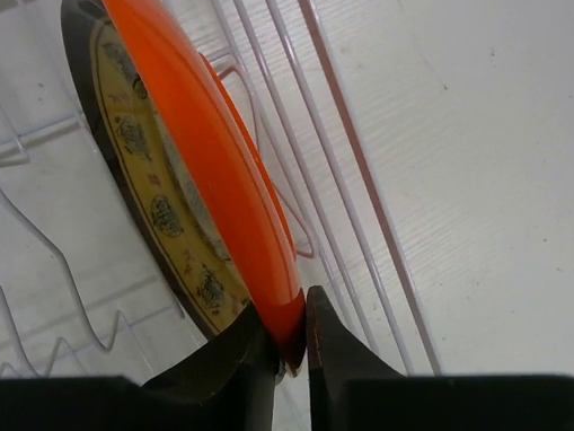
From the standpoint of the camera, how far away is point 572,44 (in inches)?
10.84

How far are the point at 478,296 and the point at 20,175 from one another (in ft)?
0.94

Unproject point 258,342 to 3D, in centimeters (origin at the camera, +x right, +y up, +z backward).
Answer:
(-0.6, -2.8, -9.8)

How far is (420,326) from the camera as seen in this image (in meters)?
0.29

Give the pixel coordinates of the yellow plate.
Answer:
[160,226]

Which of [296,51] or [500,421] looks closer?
[500,421]

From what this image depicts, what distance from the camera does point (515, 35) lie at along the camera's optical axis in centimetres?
26.8

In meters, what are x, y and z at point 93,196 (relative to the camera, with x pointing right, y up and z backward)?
(-0.104, 0.010, -0.244)

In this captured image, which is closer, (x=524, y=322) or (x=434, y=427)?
(x=434, y=427)

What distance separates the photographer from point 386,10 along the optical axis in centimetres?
25.3

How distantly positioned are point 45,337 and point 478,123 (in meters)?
0.29

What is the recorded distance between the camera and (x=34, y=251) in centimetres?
24.4

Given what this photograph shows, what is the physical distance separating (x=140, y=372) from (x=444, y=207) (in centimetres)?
21.3

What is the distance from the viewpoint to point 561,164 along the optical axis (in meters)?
0.29

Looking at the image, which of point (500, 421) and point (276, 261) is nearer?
point (500, 421)

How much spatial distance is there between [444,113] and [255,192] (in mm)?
215

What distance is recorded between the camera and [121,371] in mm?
263

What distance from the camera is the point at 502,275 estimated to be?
0.30 meters
